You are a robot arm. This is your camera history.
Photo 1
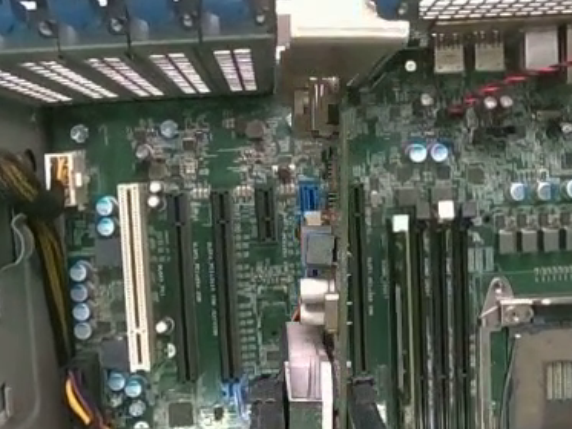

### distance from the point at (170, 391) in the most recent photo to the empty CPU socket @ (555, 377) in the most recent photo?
They're about 18.4 centimeters apart.

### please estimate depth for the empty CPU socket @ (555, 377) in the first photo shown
That's 28.8 centimeters.

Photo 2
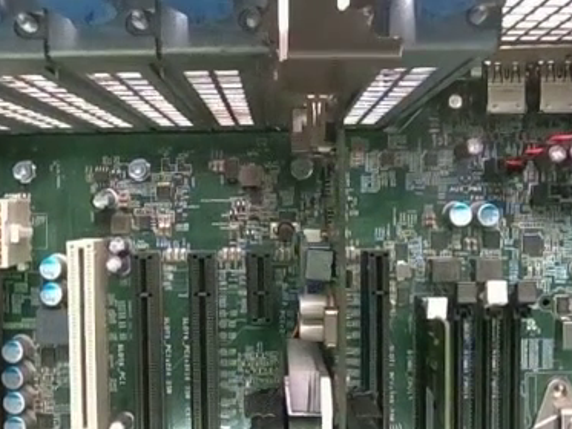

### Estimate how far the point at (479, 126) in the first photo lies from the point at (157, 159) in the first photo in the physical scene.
Estimated: 15.0 centimeters.

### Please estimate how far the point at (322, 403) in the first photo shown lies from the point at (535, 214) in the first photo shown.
About 19.1 centimeters.

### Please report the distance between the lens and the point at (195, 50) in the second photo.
Roughly 11.0 centimeters.

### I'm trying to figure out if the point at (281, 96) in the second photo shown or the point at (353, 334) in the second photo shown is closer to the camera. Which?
The nearer one is the point at (281, 96) in the second photo shown.

